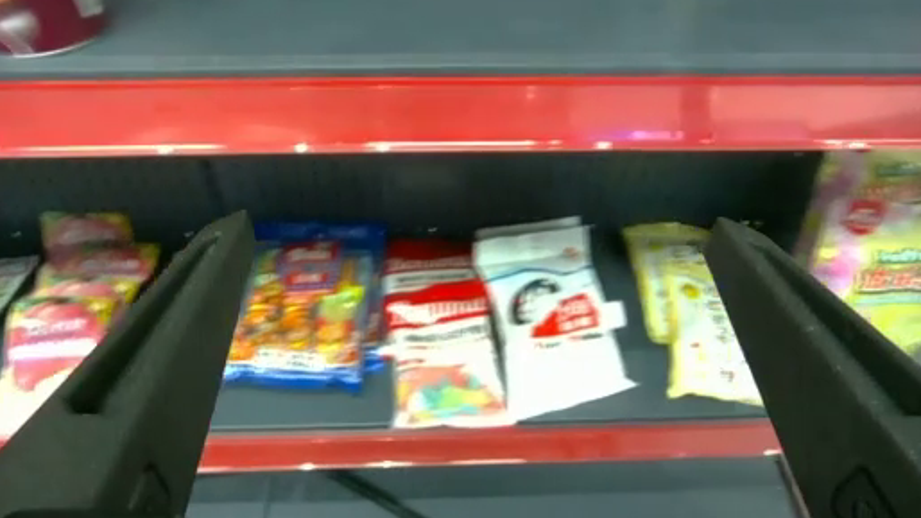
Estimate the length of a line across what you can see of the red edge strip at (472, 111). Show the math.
Actual size ≈ 3.9 cm
Edges: (472, 78), (473, 152)
Size in pixels = √((473 - 472)² + (152 - 78)²) = 74 px
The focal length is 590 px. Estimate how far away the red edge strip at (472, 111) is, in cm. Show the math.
Distance = focal length × actual size / size in pixels = 590 × 3.9 / 74 = 31.1 cm
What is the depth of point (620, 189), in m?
0.758
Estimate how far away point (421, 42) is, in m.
0.333
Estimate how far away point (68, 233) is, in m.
0.755
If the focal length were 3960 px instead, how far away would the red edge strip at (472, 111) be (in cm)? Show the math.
Distance = focal length × actual size / size in pixels = 3960 × 3.9 / 74 = 208.7 cm
